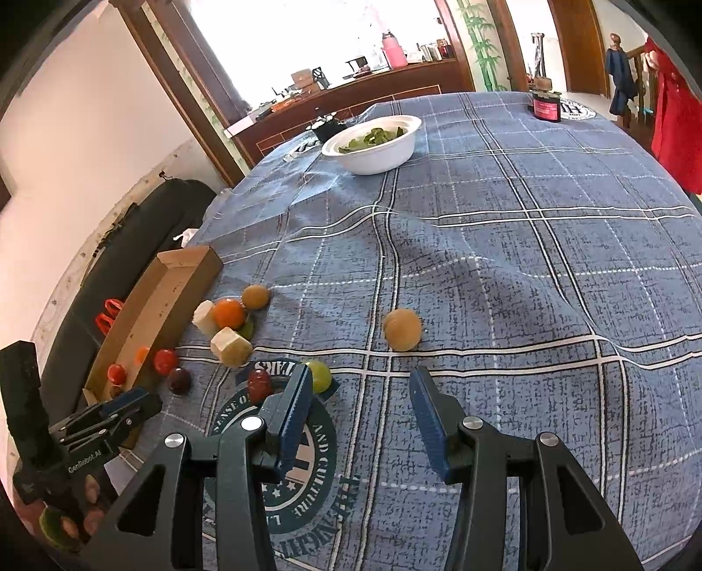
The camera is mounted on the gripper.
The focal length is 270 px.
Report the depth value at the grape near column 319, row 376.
around 177 mm

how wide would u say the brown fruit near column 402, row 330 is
around 26 mm

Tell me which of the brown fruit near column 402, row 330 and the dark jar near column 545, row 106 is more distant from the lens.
the dark jar

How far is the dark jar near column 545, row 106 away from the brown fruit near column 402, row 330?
around 513 mm

